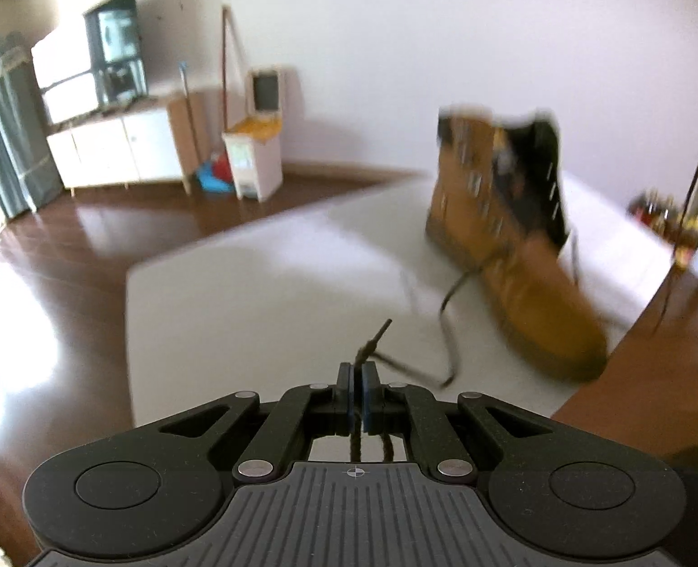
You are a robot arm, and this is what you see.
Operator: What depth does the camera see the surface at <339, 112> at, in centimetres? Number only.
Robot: 165.0
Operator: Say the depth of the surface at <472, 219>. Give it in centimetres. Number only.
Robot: 30.1
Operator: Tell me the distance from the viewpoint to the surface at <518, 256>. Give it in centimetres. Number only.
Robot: 26.9
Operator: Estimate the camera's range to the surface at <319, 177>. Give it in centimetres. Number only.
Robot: 193.7
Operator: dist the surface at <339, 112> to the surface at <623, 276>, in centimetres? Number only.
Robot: 162.1
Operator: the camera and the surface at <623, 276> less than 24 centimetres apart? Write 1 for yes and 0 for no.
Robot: 0
